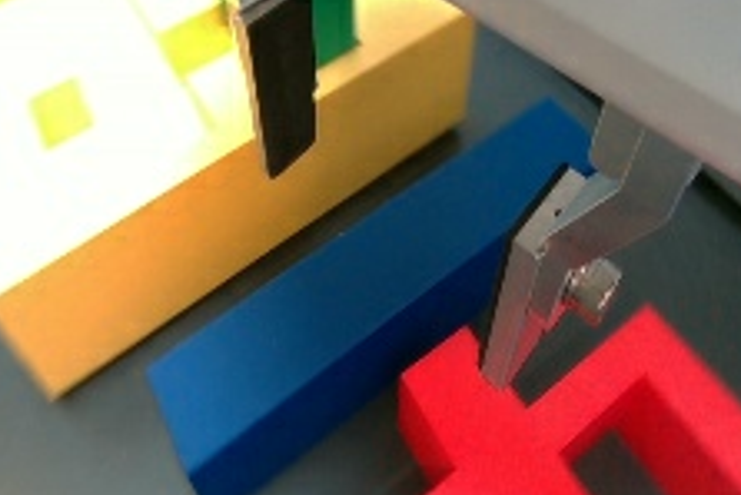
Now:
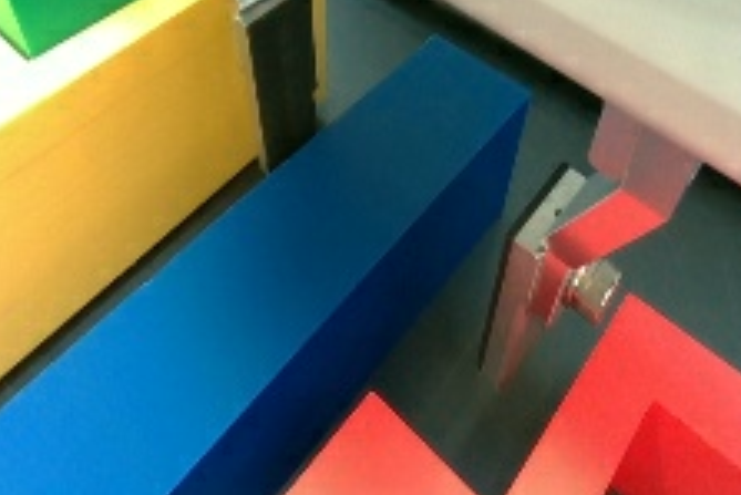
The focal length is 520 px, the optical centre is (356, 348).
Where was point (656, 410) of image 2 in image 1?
[645, 381]
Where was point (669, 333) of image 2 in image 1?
[668, 337]
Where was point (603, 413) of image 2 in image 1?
[607, 373]
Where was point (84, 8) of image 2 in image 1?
[320, 57]
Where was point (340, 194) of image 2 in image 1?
[462, 201]
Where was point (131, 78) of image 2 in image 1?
[341, 103]
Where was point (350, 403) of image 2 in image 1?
[450, 337]
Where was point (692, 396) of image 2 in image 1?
[671, 379]
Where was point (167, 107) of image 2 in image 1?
[358, 121]
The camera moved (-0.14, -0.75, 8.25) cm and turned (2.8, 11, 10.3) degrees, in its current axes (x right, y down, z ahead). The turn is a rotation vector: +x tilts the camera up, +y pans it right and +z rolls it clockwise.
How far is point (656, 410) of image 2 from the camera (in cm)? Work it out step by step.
Same point in image 1: (645, 381)
Lens distortion: small, but non-square pixels can throw off triangulation
Estimated depth ~ 11.9 cm
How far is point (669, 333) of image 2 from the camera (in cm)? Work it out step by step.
Same point in image 1: (668, 337)
Lens distortion: small
Without the rotation = (668, 337) rotated by (-2.8, -11, -10.3) degrees = (541, 320)
Shift in x = 541 - 669 = -128 px
Pixels from centre = 541 - 356 = 185 px
Depth = (focal length * move right - pixels from centre * move ahead) / shift = (520 * (-0.14) - 185 * 8.25) / (-128) = (-72.8 - 1526.25) / (-128) = -1599.05 / (-128) = 12.5 cm
